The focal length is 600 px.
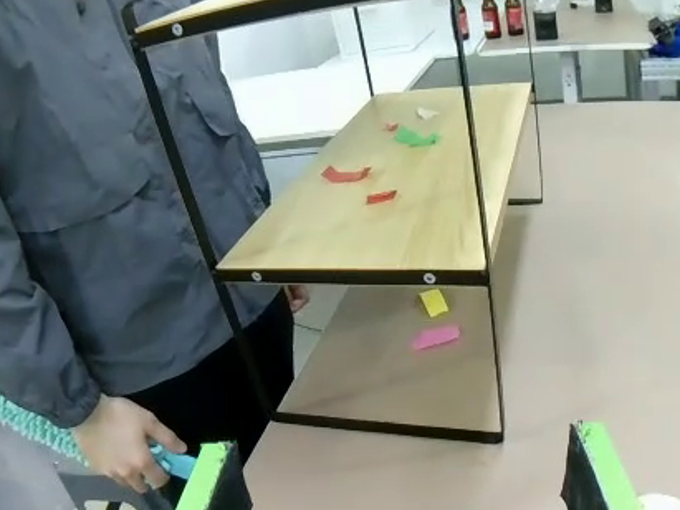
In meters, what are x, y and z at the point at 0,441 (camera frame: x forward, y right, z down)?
(1.820, -1.205, 0.647)

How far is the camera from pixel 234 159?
0.677m

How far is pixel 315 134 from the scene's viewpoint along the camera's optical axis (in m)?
1.210

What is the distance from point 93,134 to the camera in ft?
1.619

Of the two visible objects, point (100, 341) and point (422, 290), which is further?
point (422, 290)

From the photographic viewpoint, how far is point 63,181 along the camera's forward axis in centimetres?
49.0

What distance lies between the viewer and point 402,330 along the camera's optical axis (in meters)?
0.589

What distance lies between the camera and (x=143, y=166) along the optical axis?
1.766 ft

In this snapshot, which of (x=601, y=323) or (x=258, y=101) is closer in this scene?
(x=601, y=323)

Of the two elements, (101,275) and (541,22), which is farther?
(541,22)

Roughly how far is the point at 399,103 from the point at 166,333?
36.5 cm

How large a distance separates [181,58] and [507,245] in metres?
0.419

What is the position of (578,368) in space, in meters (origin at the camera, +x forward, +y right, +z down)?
(0.484, 0.205, 0.097)

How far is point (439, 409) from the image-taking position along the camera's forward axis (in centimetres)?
48.5

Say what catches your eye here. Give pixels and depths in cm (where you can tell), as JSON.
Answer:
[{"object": "teal brush", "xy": [37, 429]}, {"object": "shelf", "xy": [391, 201], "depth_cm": 46.5}]

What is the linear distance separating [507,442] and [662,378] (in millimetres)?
147

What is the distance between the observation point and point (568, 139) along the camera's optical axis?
2.943 ft

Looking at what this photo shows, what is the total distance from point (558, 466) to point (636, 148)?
1.968ft
